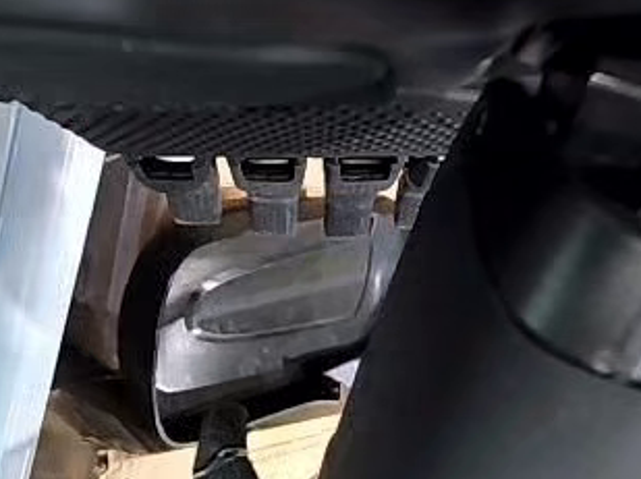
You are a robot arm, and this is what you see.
camera to the point at x=94, y=459 distance pls
Options: 6.3 in | 1.5 in | 3.1 in | 12.7 in
Answer: 12.7 in
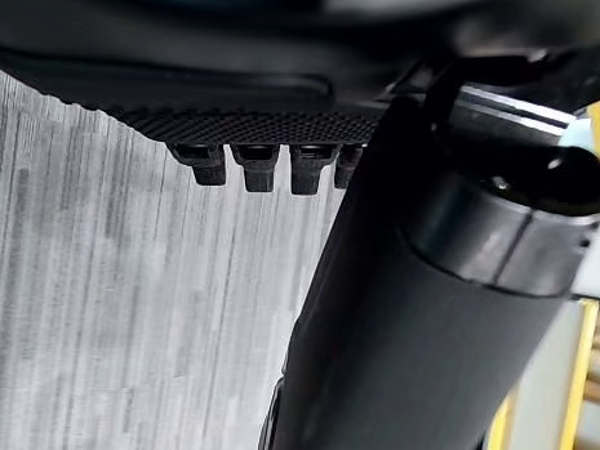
camera to the point at x=93, y=342 distance pls
Options: 26.5 in | 82.5 in | 46.7 in
Answer: 26.5 in
